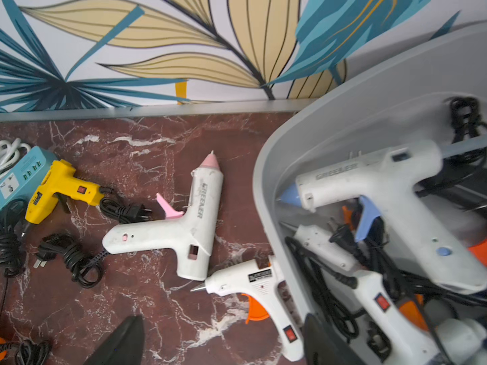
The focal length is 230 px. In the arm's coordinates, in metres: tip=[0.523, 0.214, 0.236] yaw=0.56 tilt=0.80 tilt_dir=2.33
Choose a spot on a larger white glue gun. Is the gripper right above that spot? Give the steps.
Larger white glue gun: at (180, 227)
Where the gripper would land: (253, 295)
Offset right in the image ~ -0.090 m
Offset up in the image ~ 0.078 m
Image right, in the arm's axes = (cos(yaw), sin(yaw)) = (cos(0.56), sin(0.56)) = (0.847, 0.531)
Image up, in the arm's axes = (-sin(yaw), cos(yaw)) = (-0.531, 0.847)
Move = offset right * image right + offset up * image up = -0.090 * (0.847, 0.531) + 0.078 * (-0.531, 0.847) = (-0.118, 0.018) m
New position = tip + move = (0.523, 0.214) + (-0.118, 0.018) = (0.405, 0.232) m
Distance to move = sqrt((-0.118)**2 + 0.018**2) = 0.119 m
Lined up (within 0.02 m)? 0.119 >= 0.02, so no
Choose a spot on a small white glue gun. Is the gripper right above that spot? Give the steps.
Small white glue gun: at (253, 282)
Where the gripper would land: (253, 295)
Offset right in the image ~ 0.000 m
Offset up in the image ~ 0.014 m
Image right, in the arm's axes = (cos(yaw), sin(yaw)) = (cos(0.56), sin(0.56)) = (0.847, 0.531)
Image up, in the arm's axes = (-sin(yaw), cos(yaw)) = (-0.531, 0.847)
Move = offset right * image right + offset up * image up = 0.000 * (0.847, 0.531) + 0.014 * (-0.531, 0.847) = (-0.007, 0.012) m
New position = tip + move = (0.523, 0.214) + (-0.007, 0.012) = (0.516, 0.226) m
Distance to move = sqrt((-0.007)**2 + 0.012**2) = 0.014 m
Lined up (within 0.02 m)? 0.014 < 0.02, so yes
